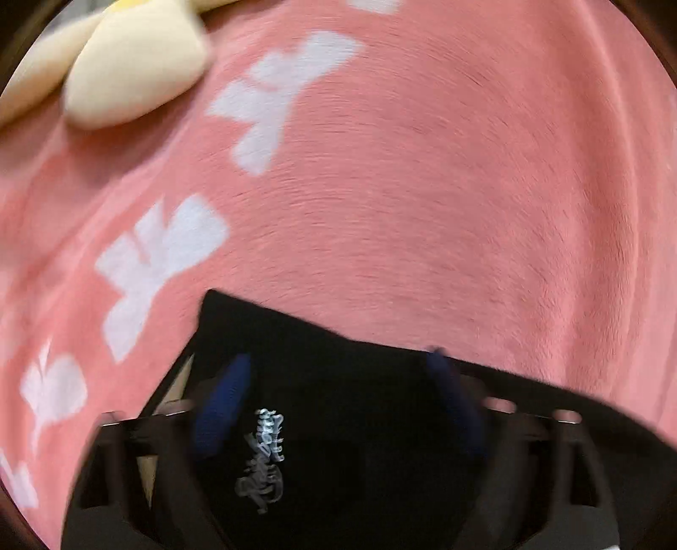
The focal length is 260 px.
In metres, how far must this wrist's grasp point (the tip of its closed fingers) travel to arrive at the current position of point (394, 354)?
0.031

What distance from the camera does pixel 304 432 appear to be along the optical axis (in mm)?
101

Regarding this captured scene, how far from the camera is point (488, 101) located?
102mm

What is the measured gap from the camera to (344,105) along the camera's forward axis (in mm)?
127

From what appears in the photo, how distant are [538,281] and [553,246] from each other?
0.072ft

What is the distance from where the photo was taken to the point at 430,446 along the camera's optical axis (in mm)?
94

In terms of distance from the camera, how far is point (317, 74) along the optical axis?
129 millimetres

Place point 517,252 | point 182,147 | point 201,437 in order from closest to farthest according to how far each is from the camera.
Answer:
point 201,437 < point 517,252 < point 182,147

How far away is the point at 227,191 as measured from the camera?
141mm

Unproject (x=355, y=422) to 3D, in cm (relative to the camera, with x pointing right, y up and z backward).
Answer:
(0.7, -6.0, -10.2)

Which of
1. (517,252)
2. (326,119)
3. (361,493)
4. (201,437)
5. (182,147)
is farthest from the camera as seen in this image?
(182,147)

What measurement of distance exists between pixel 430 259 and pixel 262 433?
0.111 metres

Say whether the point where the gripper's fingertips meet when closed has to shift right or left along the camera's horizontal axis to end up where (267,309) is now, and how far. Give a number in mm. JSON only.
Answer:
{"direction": "left", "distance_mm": 35}

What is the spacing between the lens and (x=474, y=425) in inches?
2.53

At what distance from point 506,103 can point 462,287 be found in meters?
0.111

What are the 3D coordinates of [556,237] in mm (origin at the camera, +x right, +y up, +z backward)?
(114, 24, -101)

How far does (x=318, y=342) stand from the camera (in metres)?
0.117

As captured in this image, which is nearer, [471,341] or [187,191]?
[471,341]

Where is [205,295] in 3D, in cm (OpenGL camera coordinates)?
(-7.1, -0.6, -12.6)

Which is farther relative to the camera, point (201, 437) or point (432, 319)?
point (432, 319)

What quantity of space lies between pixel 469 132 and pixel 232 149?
143 mm

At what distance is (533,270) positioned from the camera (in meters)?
0.105

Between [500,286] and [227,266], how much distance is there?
0.139 m

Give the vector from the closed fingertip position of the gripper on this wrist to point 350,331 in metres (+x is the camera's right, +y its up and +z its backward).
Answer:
(0.005, 0.014, 0.013)

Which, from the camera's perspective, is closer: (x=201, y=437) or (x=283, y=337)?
(x=201, y=437)

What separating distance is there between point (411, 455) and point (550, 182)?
0.154 meters

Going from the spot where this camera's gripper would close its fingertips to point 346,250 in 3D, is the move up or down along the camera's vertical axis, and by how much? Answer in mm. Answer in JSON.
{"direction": "up", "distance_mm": 51}
